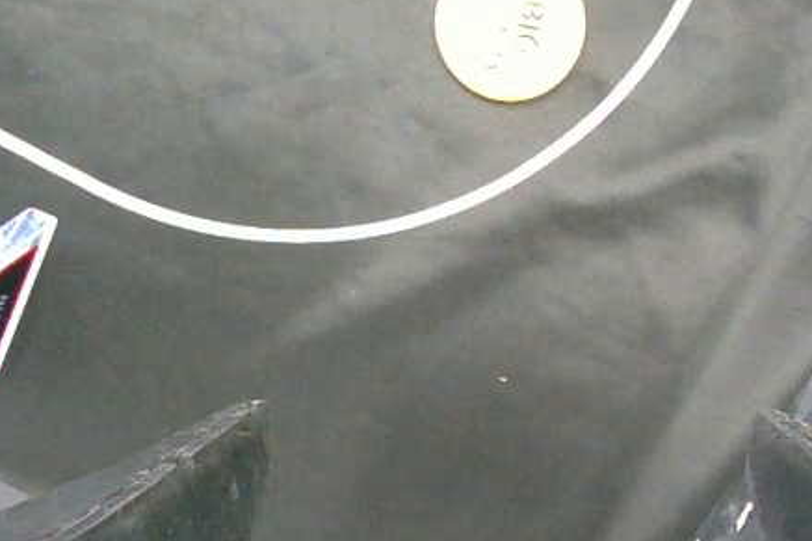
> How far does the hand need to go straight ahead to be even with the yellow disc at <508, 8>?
17.4 centimetres.
